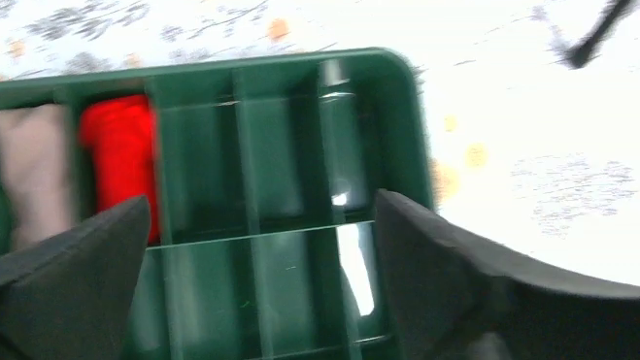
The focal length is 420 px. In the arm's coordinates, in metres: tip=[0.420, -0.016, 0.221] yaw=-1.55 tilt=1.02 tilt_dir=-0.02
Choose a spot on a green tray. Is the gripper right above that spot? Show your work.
Green tray: pixel (286, 139)
Where the gripper would land: (247, 206)
Error right in the image: about 0.034 m
Error up in the image: about 0.058 m
Image right, in the arm's axes = (cos(yaw), sin(yaw)) = (cos(-1.55), sin(-1.55)) = (0.021, -1.000)
Image up, in the arm's axes = (-sin(yaw), cos(yaw)) = (1.000, 0.021)
Move = error right * image right + error up * image up = 0.034 * (0.021, -1.000) + 0.058 * (1.000, 0.021) = (0.059, -0.033) m
New position = tip + move = (0.420, -0.016) + (0.059, -0.033) = (0.479, -0.049) m
Distance to move = sqrt(0.059^2 + (-0.033)^2) = 0.068 m
Lined up (within 0.02 m)? 0.068 >= 0.02, so no
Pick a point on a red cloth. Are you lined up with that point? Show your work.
Red cloth: pixel (117, 127)
Where the gripper would land: (247, 206)
Error right in the image: about -0.093 m
Error up in the image: about 0.055 m
Image right, in the arm's axes = (cos(yaw), sin(yaw)) = (cos(-1.55), sin(-1.55)) = (0.021, -1.000)
Image up, in the arm's axes = (-sin(yaw), cos(yaw)) = (1.000, 0.021)
Move = error right * image right + error up * image up = -0.093 * (0.021, -1.000) + 0.055 * (1.000, 0.021) = (0.053, 0.094) m
New position = tip + move = (0.420, -0.016) + (0.053, 0.094) = (0.473, 0.078) m
Distance to move = sqrt(0.053^2 + 0.094^2) = 0.108 m
Lined up (within 0.02 m)? 0.108 >= 0.02, so no
